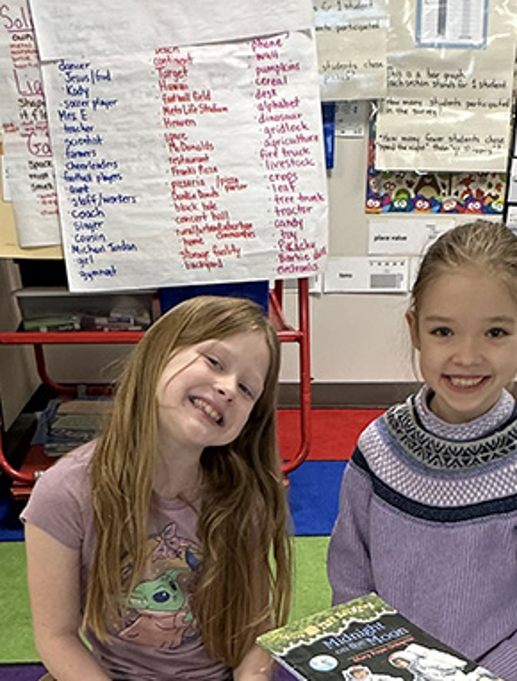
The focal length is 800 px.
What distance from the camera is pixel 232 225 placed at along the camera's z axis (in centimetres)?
183

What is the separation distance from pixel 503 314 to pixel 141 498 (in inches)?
20.0

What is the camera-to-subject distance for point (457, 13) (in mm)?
2408

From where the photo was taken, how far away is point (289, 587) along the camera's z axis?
1.10 metres

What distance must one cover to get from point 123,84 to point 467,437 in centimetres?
114

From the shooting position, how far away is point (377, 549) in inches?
43.2

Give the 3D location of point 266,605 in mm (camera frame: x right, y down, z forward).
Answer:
(12, 373, 1110)

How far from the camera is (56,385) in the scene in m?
2.70

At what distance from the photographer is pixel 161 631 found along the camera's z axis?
111 centimetres

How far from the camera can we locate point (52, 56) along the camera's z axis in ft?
5.70

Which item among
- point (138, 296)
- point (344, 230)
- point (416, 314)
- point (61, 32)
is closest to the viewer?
point (416, 314)

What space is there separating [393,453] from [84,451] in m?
0.42

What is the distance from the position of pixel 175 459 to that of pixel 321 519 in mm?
1017

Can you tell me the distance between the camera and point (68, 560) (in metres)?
1.03

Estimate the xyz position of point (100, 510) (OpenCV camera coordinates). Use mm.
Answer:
(-197, 215, 1012)

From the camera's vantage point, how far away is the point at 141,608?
43.1 inches

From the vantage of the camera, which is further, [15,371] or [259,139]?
[15,371]

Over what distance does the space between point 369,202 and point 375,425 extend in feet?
5.13

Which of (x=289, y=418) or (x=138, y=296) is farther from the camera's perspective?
(x=289, y=418)

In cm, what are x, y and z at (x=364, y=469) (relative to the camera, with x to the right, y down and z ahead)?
(15, 18, 111)

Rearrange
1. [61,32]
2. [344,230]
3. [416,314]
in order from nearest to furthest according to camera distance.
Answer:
[416,314] → [61,32] → [344,230]

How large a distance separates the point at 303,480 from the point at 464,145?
3.83 ft

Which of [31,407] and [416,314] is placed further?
[31,407]
